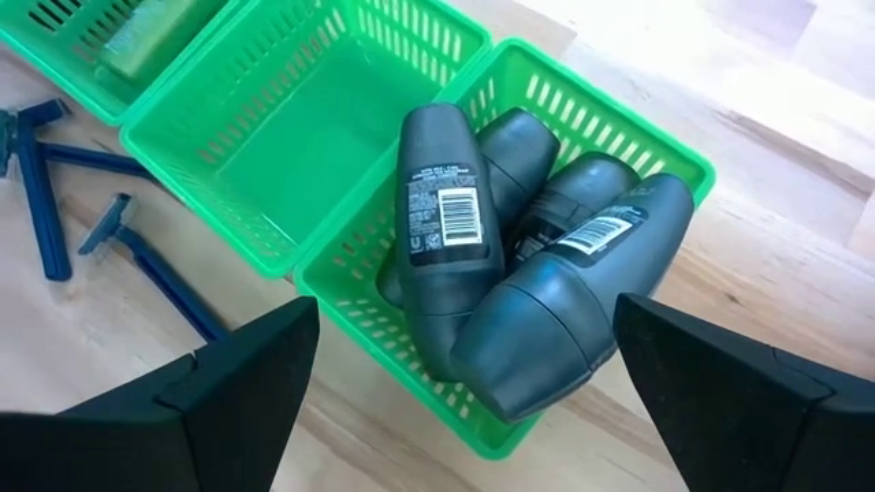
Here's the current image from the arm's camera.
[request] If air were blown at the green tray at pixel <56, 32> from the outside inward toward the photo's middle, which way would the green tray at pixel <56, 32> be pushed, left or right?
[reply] Right.
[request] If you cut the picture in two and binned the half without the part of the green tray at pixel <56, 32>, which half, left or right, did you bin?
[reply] Right.
